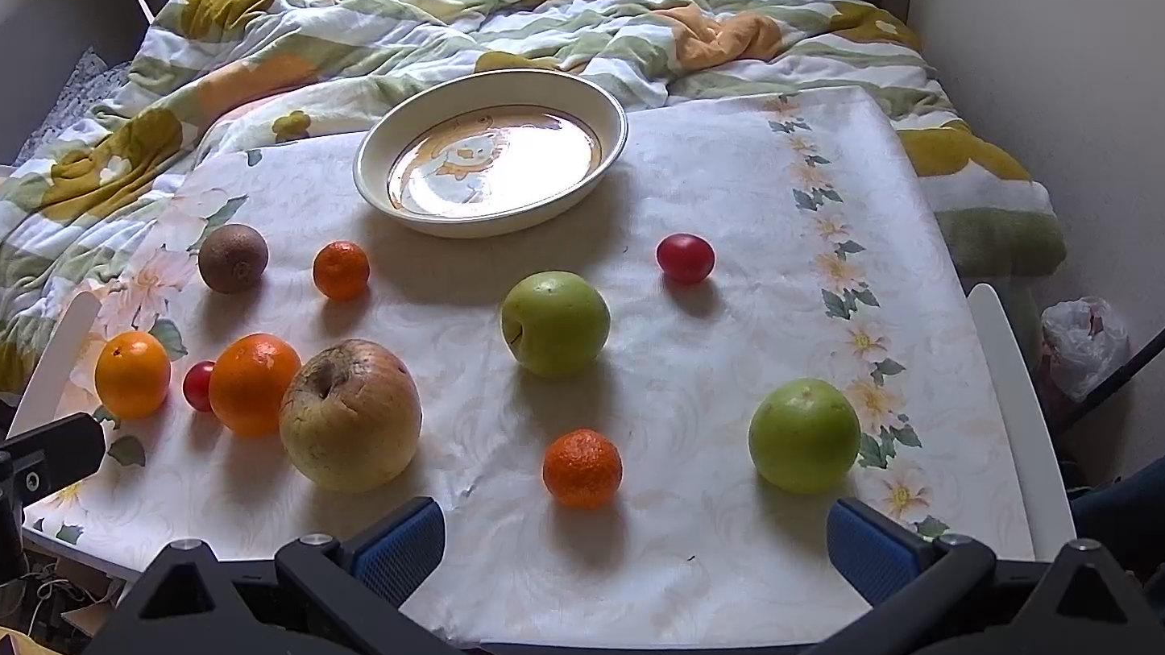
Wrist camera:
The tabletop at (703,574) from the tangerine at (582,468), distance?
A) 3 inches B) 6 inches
A) 3 inches

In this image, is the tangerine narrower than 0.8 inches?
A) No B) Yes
A) No

